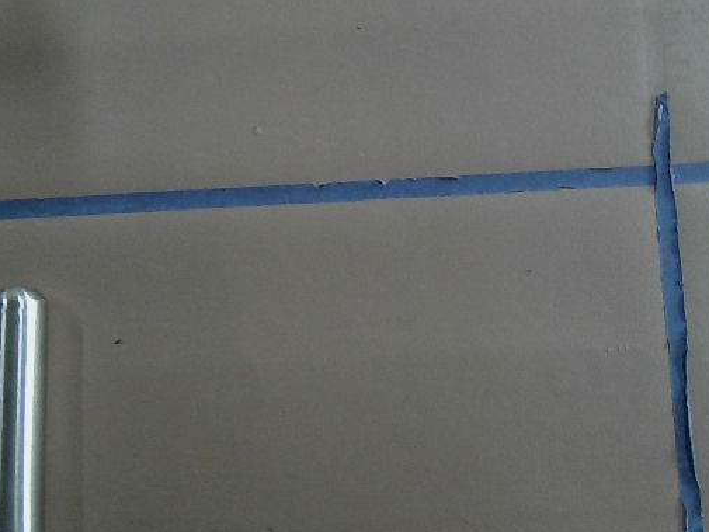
Q: is the camera less than 20 cm away from point x=82, y=62
A: No.
Q: is the camera less than 10 cm away from point x=198, y=40
A: No.
Q: is the camera less than 12 cm away from the polished metal rod at x=13, y=461
A: No.
Q: is the camera less than 60 cm away from point x=129, y=518
A: Yes.
Q: is the camera less than 20 cm away from point x=350, y=503
A: No.
Q: is the camera less than 60 cm away from point x=371, y=258
A: Yes.
